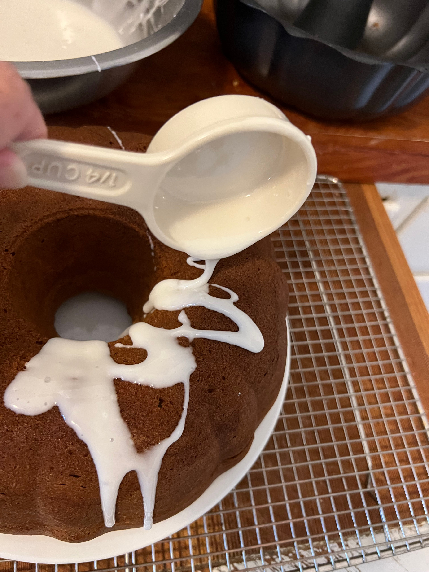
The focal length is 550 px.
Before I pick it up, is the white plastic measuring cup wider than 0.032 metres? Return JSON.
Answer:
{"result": true}
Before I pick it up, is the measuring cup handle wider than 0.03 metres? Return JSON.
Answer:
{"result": false}
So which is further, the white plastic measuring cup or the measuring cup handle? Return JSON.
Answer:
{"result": "white plastic measuring cup"}
